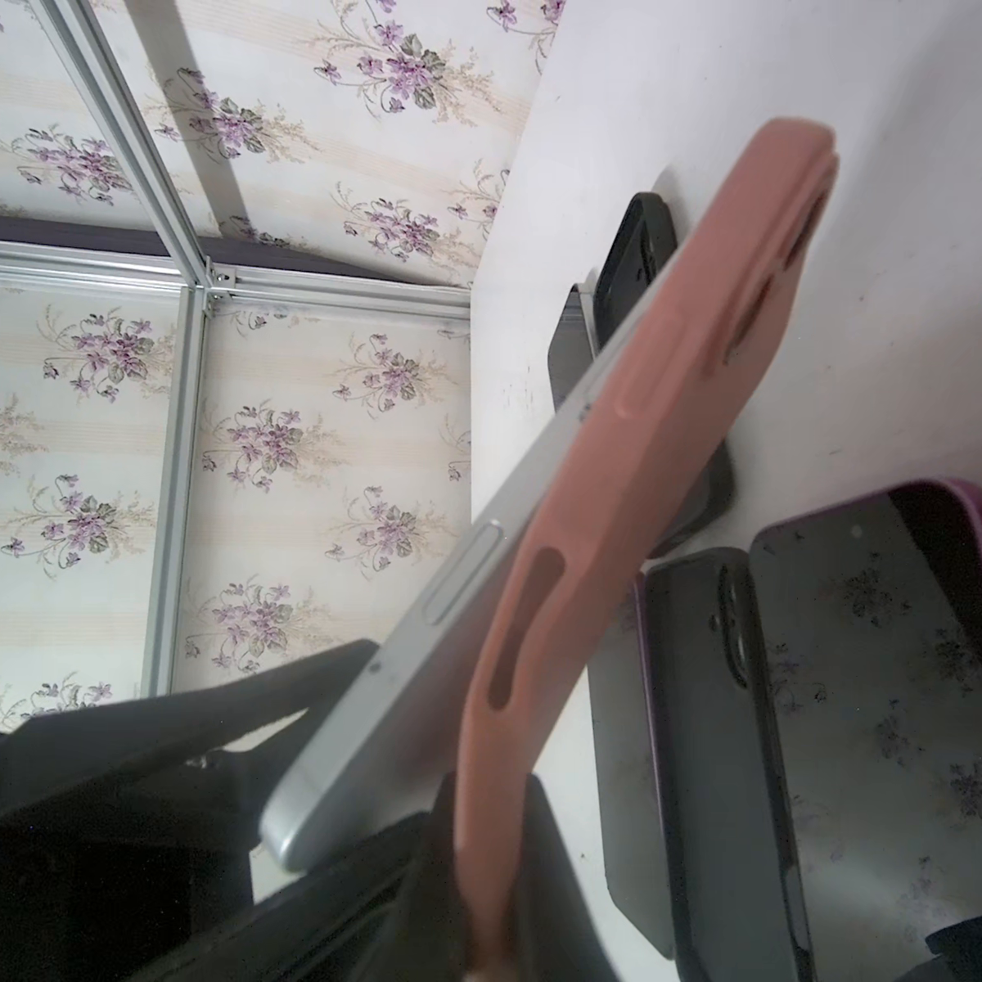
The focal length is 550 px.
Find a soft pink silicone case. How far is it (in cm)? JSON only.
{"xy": [711, 329], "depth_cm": 8.3}
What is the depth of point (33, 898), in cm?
10.6
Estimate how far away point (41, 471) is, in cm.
71.1
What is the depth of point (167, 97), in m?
0.584
